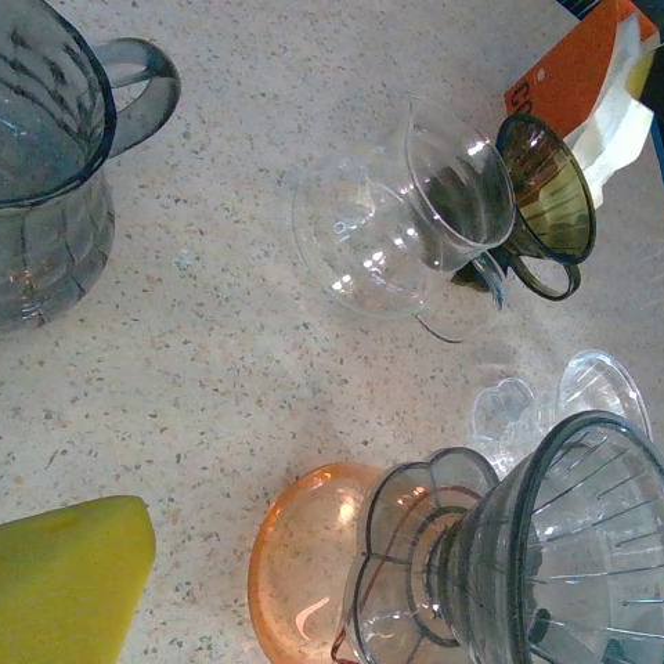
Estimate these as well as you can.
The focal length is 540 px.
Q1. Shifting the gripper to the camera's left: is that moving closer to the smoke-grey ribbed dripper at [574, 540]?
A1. no

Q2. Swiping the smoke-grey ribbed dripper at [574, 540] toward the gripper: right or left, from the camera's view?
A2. left

